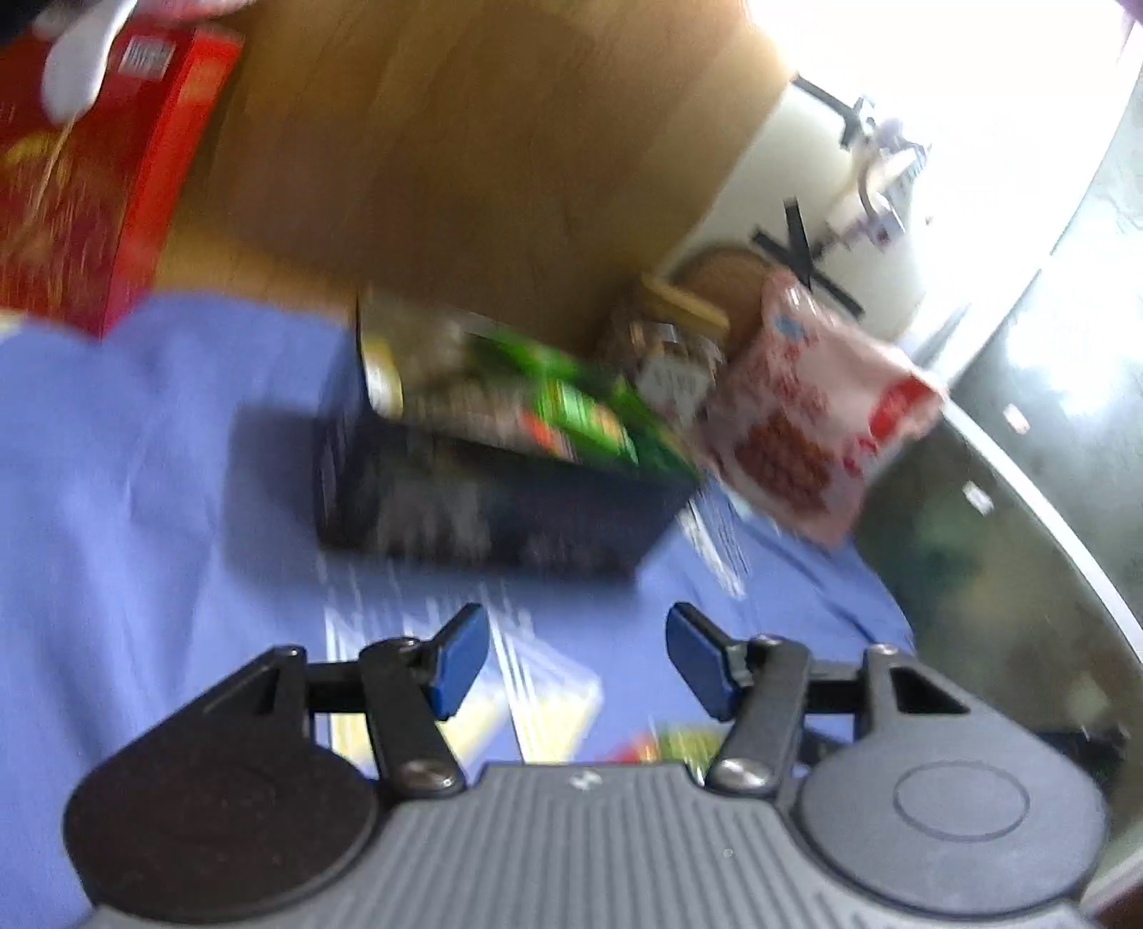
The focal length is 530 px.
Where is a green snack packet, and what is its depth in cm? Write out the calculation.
Location: (565, 408)
Edges: (537, 394), (636, 454)
Size in the image = sqrt((636 - 537)^2 + (454 - 394)^2) = 116 px
True size: about 7.3 cm
Distance from the camera = focal length * true size / size in the image = 530 * 7.3 / 116 = 33.4 cm
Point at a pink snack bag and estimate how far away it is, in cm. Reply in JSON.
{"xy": [804, 414], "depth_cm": 49.6}
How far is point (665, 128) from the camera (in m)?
0.363
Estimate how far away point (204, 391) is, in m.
0.236
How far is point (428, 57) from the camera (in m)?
0.274
